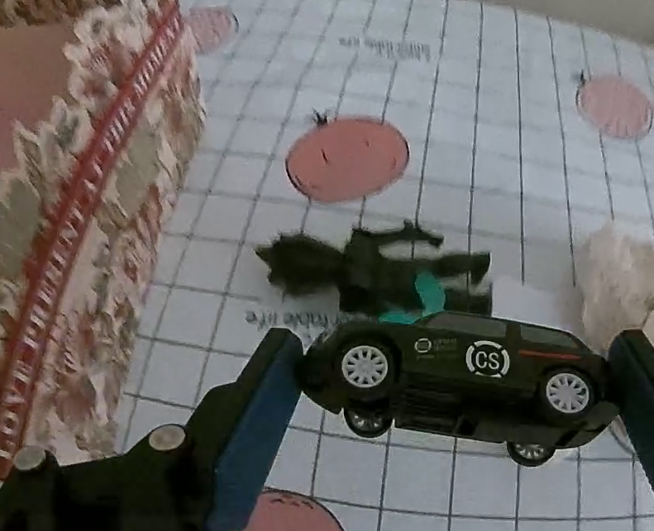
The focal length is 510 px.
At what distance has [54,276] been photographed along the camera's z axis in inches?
6.47

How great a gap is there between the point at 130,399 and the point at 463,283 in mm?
169

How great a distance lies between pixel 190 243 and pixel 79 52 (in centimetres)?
12.1

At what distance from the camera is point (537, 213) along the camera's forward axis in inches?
10.55

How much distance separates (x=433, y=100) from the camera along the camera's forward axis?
12.30 inches

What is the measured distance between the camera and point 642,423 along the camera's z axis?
0.267 feet

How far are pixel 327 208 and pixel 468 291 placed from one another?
0.303 feet

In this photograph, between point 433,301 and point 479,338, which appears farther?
point 433,301

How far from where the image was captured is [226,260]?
0.259 meters

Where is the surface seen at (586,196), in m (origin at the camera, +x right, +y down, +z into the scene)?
(0.154, -0.040, 0.274)

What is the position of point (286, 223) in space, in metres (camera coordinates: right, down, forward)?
(-0.022, -0.022, 0.269)

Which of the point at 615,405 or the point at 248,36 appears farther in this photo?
the point at 248,36

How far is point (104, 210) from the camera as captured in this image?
19.4 cm

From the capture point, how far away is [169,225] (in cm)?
27.0

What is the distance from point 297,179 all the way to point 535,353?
0.664 ft

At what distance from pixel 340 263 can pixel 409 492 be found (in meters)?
0.105

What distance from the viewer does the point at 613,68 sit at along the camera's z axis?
333mm

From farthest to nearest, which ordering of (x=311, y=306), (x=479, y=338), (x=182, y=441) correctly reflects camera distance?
(x=311, y=306) → (x=479, y=338) → (x=182, y=441)

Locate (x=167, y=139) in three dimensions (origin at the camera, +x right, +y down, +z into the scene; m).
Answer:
(-0.085, -0.061, 0.248)

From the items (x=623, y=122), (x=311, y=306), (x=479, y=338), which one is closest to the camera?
(x=479, y=338)

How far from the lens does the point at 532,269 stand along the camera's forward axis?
25.1cm

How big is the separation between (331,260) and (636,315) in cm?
13.6

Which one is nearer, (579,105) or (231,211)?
(231,211)
